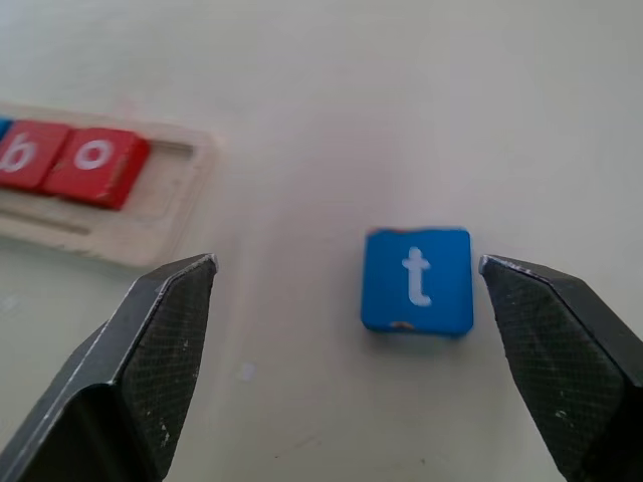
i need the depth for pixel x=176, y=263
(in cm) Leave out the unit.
8.9
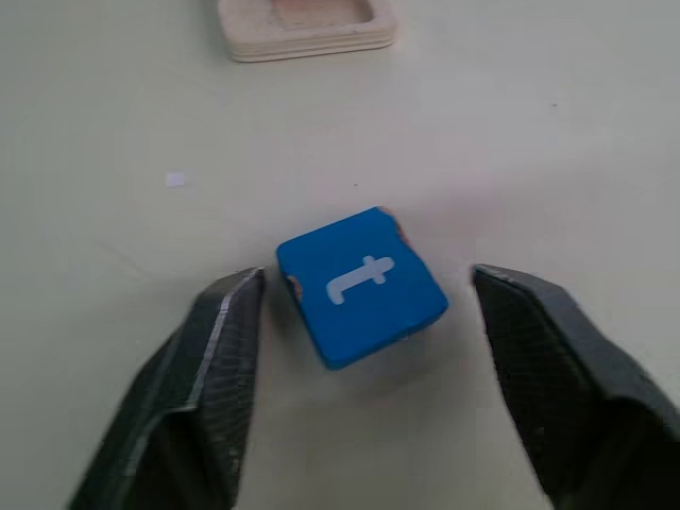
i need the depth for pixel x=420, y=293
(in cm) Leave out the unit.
9.6
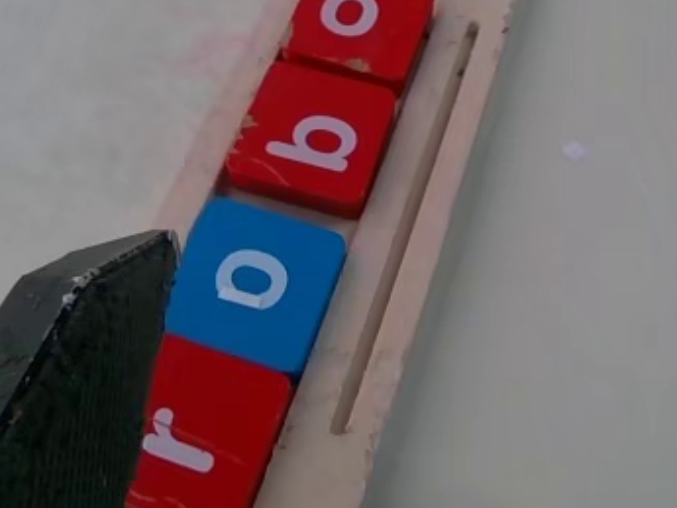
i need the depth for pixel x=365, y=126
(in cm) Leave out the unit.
17.5
